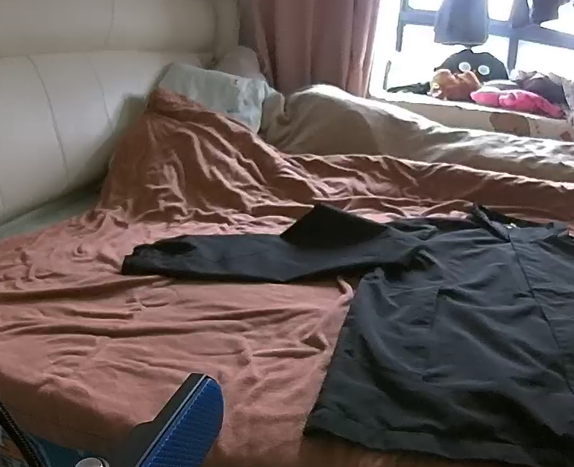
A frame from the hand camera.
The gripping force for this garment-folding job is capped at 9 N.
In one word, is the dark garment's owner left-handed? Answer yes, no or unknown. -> Unknown
Checking: how far is the surface at (491,195) from my camera right now, in centimeters? A rough figure will do. Don't use digits. -> One hundred two centimetres
What's the z-distance of the large black shirt at pixel (504,325) from the camera, in centimeters? A rough figure will do. Don't use digits. -> Forty-nine centimetres
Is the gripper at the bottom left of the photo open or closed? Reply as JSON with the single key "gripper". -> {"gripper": "open"}
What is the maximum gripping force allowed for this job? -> The maximum gripping force allowed is 9 N.
Find which of the surface at (230,272) and the rust-brown bedsheet at pixel (150,325) lies farther from the camera. -> The surface at (230,272)
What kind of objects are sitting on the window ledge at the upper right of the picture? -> They look like soft plush toys.
The rust-brown bedsheet at pixel (150,325) and the large black shirt at pixel (504,325): distance, in centimeters? A rough figure will do. Don't use digits. -> Forty-six centimetres
